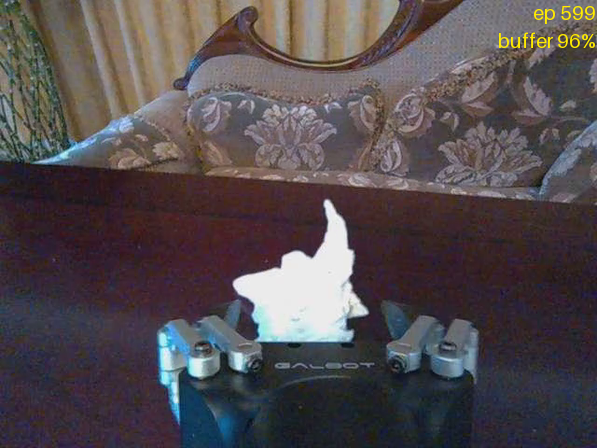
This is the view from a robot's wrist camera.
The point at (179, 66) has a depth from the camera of 81.0 inches.
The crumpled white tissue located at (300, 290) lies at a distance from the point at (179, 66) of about 85.7 inches.
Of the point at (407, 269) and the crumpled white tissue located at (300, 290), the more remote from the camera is the point at (407, 269).
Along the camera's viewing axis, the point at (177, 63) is 80.9 inches out.
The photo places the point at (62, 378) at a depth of 7.9 inches.
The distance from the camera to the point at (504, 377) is 7.7 inches.
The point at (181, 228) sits 12.4 inches from the camera.
